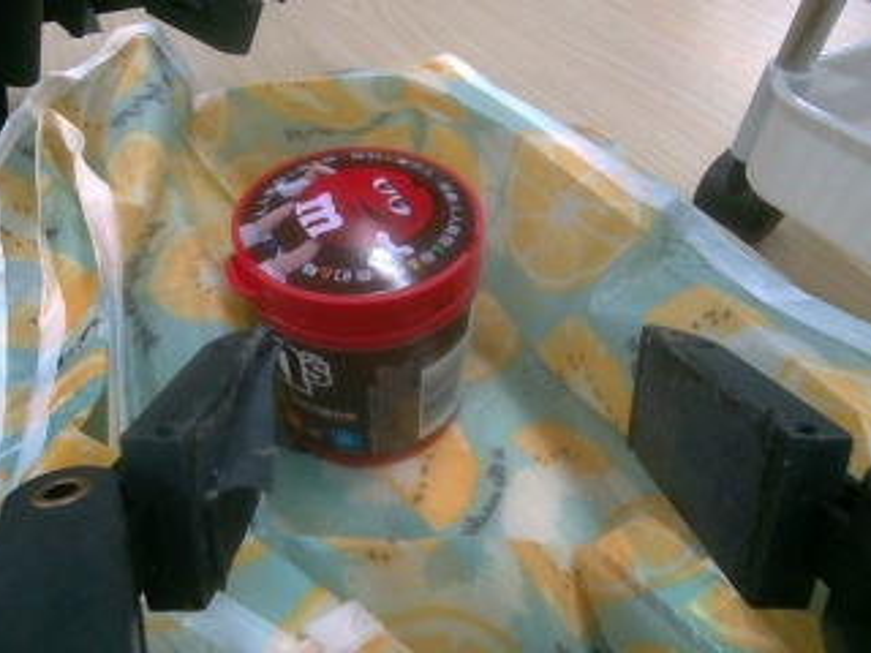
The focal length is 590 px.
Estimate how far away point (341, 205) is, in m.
0.15
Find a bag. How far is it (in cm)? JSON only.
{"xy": [589, 409], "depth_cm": 18.4}
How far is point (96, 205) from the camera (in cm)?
15.6
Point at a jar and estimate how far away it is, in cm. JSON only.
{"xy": [363, 306], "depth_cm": 13.3}
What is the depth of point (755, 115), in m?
0.22
